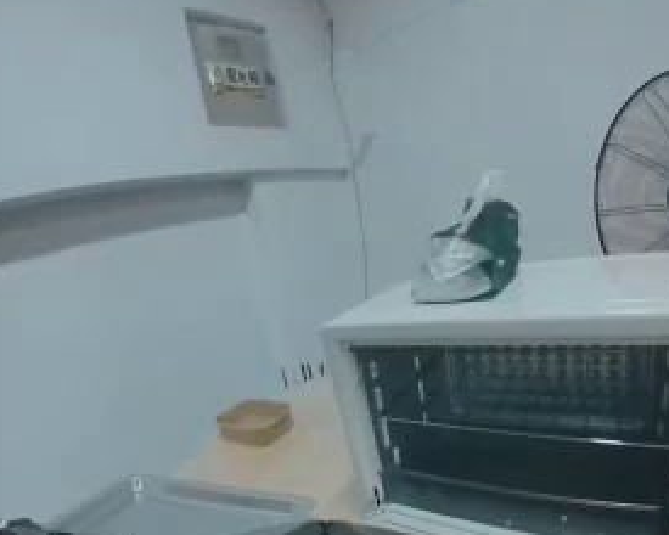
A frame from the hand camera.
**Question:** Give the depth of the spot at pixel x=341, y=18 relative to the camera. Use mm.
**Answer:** 1988 millimetres

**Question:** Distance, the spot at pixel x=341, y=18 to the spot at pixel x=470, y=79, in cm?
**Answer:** 86.3 centimetres

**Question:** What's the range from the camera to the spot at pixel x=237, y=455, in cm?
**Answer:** 63.2 centimetres

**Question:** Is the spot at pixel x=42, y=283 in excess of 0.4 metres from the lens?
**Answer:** Yes

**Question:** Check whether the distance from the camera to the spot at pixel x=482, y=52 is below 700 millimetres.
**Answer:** No

